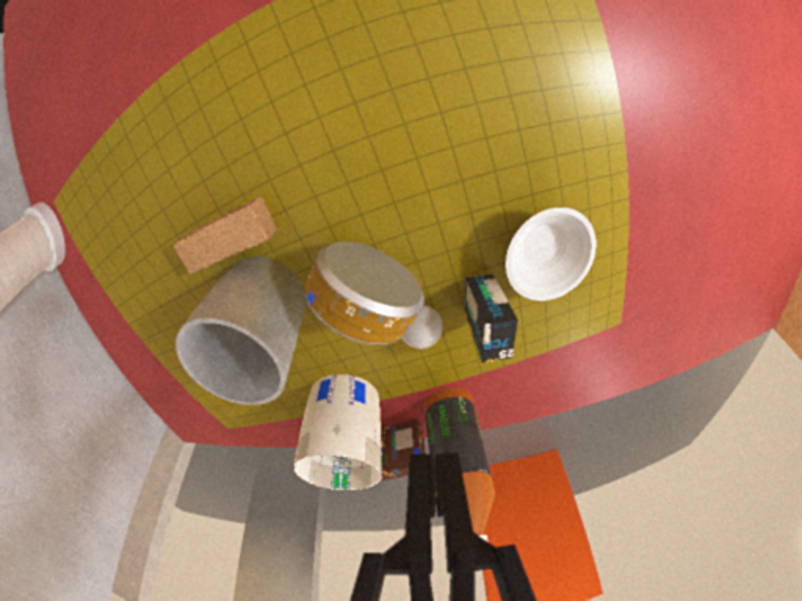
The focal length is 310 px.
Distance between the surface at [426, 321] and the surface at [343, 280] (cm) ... 9.7
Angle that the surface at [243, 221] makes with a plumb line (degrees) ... 89
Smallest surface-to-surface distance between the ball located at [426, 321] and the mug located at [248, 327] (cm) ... 8.7
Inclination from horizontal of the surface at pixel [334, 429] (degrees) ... 89
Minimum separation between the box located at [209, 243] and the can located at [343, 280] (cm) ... 4.3
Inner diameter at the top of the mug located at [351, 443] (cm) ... 8.7
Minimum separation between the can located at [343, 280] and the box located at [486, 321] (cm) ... 4.3
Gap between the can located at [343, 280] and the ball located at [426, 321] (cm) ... 1.1
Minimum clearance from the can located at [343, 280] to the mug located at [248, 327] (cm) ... 2.5
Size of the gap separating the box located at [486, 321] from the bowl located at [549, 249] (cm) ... 0.9
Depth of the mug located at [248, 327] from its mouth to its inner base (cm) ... 9.1
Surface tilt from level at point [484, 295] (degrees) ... 90
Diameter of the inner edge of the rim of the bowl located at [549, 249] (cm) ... 7.8
